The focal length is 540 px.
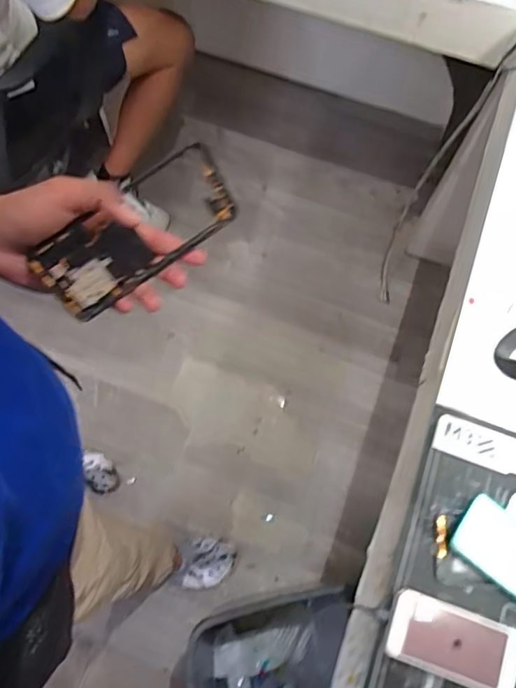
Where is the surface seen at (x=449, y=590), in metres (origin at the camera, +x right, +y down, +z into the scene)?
(0.209, 0.269, 0.589)

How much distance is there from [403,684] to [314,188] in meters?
1.420

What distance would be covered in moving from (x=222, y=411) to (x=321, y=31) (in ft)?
3.810

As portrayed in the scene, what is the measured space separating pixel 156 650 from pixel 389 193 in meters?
1.441

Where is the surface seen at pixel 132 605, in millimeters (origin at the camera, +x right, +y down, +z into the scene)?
(-299, 623, 1286)

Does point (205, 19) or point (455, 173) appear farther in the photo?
point (205, 19)

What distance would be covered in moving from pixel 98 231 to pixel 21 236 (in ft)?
0.189

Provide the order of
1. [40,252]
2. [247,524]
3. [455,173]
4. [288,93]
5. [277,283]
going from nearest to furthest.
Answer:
[40,252] < [455,173] < [247,524] < [277,283] < [288,93]

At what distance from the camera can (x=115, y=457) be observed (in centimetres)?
137.4

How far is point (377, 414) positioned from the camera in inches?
57.80

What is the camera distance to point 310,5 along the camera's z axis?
1026 mm

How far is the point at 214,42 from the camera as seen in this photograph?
1714 millimetres

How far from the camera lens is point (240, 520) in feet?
4.403

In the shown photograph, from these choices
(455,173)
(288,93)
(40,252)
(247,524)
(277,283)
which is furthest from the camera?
(288,93)

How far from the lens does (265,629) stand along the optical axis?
1.103 meters

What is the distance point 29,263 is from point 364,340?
121.6 cm

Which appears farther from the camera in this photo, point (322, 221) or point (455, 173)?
point (322, 221)

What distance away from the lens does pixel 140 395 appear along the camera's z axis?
142.7 cm

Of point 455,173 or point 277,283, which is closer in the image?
point 455,173

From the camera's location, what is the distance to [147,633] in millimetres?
1266

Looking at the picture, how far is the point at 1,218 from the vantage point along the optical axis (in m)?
0.399

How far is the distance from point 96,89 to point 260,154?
667 mm

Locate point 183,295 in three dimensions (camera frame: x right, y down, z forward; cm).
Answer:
(-21.2, -13.8, 153.5)
